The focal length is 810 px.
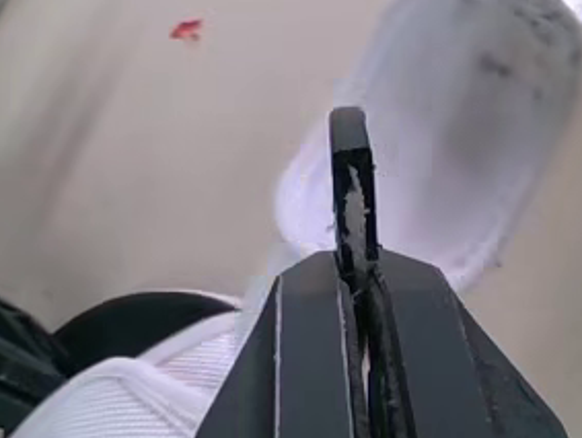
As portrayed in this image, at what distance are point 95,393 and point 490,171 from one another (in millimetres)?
101

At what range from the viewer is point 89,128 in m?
0.29

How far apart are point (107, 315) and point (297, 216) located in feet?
0.31

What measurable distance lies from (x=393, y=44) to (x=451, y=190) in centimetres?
3.4

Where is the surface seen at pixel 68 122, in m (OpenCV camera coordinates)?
(-0.083, -0.036, 0.296)

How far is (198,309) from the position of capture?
223 mm

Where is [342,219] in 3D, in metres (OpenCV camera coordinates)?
(0.006, 0.000, 0.091)

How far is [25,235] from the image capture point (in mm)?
285

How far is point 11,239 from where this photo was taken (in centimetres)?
29.0

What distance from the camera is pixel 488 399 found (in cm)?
7.0

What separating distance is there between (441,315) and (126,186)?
200mm

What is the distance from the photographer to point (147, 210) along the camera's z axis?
255 millimetres

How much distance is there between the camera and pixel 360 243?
9.1 centimetres

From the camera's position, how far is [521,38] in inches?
6.51

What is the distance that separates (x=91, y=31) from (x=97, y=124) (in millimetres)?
45

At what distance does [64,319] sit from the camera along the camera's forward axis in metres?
0.26

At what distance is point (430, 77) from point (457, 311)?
3.91 inches

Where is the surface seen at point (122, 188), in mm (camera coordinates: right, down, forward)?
(-56, -10, 266)
